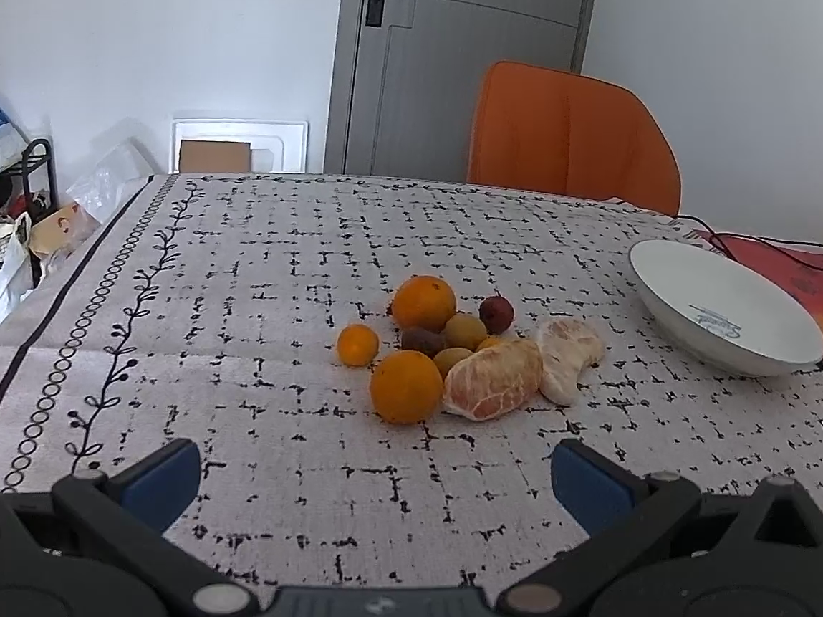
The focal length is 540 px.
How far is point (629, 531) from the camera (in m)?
0.073
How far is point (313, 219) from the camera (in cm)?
49.4
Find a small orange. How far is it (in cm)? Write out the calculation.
Location: (405, 386)
Edge pixels: (369, 387), (443, 387)
Span in the image = 443 - 369 = 74 px
True span ~ 3.8 cm
Distance = focal length * true span / span in the image = 540 * 3.8 / 74 = 27.7 cm
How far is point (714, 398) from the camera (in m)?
0.327
